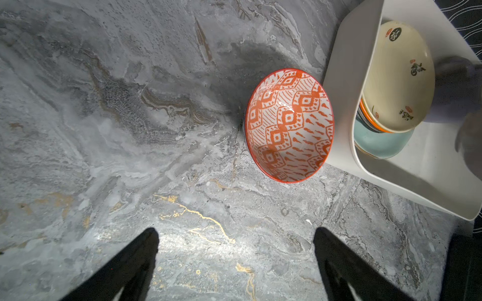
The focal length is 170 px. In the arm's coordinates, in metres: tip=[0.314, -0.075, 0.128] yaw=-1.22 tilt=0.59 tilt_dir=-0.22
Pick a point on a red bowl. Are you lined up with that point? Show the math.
Red bowl: at (289, 125)
Where the gripper would land: (201, 187)
Offset right in the image ≈ 0.110 m
Offset up in the image ≈ 0.074 m
Image right, in the arm's axes = (cos(yaw), sin(yaw)) = (cos(-1.22), sin(-1.22)) = (0.344, -0.939)
Image up, in the arm's axes = (-sin(yaw), cos(yaw)) = (0.939, 0.344)
Move = offset right * image right + offset up * image up = 0.110 * (0.344, -0.939) + 0.074 * (0.939, 0.344) = (0.107, -0.078) m
Goal = tip + move = (0.314, -0.075) + (0.107, -0.078) = (0.421, -0.153) m
Length of the move = sqrt(0.107^2 + (-0.078)^2) = 0.132 m
Lined up (within 0.02 m)? 0.132 >= 0.02, so no
